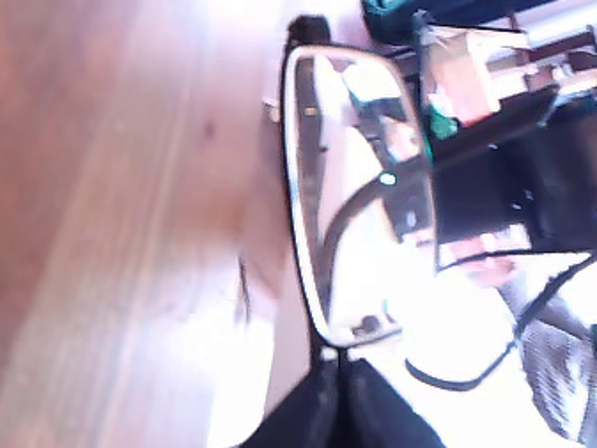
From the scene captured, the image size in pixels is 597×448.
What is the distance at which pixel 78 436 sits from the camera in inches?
8.11

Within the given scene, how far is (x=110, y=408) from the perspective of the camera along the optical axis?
21.9 cm

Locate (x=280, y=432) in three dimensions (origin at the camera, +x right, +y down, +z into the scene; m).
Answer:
(-0.002, 0.027, 0.105)

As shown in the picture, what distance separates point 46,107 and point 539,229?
306mm

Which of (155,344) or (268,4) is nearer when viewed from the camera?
(155,344)

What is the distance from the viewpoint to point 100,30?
26.0 cm

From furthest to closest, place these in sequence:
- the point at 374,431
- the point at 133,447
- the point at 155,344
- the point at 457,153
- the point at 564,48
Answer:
1. the point at 564,48
2. the point at 457,153
3. the point at 155,344
4. the point at 133,447
5. the point at 374,431

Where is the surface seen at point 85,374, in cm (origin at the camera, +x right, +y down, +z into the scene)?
(-5.6, 4.0, 21.4)

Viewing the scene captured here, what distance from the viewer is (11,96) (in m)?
0.213

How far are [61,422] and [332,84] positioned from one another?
4.64 inches

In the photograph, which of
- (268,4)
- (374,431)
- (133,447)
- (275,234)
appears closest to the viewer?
(374,431)

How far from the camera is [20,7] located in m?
0.226

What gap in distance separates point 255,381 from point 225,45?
14.6 cm

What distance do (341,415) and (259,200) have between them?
0.227 m

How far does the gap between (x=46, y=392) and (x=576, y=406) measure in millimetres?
3247

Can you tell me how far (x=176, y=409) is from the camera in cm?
24.8

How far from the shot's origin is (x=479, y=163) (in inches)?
17.76

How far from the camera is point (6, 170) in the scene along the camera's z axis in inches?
8.06

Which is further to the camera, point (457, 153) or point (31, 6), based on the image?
point (457, 153)

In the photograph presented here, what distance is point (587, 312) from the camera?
3.489 metres

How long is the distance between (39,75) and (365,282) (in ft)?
0.441

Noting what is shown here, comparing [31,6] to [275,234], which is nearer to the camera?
[31,6]

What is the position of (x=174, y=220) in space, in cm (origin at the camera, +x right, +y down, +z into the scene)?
(-4.2, -0.1, 27.4)
